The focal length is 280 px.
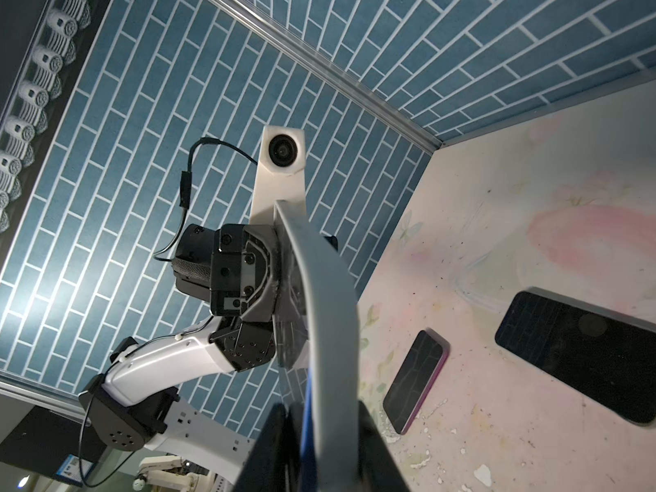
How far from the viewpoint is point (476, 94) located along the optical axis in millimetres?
561

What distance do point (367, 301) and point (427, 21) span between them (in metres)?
0.538

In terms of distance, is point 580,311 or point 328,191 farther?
point 328,191

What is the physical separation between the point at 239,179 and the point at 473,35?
53.9cm

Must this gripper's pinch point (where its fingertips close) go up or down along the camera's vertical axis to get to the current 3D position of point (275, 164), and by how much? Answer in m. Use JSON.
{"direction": "up", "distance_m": 0.107}

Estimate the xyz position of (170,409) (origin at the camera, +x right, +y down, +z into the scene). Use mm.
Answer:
(-238, 230, 396)

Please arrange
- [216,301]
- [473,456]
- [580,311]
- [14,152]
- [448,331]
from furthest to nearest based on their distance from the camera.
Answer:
[14,152] > [448,331] > [473,456] > [580,311] > [216,301]

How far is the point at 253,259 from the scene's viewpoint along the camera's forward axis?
16.7 centimetres

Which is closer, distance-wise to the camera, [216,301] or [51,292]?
[216,301]

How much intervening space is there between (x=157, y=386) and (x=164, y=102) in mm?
609

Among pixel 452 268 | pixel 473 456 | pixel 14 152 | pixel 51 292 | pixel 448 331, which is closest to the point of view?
pixel 473 456

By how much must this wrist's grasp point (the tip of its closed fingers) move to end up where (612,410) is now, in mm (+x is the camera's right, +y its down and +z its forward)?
(243, 75, 146)

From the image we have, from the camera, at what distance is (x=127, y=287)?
2.236 ft

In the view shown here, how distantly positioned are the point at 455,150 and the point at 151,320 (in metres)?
0.856

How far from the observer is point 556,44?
15.86 inches

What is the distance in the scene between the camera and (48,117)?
60.4 centimetres

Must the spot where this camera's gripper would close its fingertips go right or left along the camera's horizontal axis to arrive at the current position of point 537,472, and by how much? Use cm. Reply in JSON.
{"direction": "right", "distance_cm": 20.3}

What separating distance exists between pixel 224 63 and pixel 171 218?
37.5cm

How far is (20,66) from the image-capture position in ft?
1.917

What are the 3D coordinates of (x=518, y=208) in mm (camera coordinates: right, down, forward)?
(282, -52, 429)

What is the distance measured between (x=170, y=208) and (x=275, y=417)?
72.4cm

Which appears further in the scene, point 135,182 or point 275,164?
point 135,182

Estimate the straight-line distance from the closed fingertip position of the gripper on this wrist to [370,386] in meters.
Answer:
0.511

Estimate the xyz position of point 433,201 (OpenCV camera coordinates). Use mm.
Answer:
(238, -93, 645)

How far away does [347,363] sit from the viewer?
0.219 feet

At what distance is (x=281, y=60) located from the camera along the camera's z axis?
0.698 metres

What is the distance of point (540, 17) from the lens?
382mm
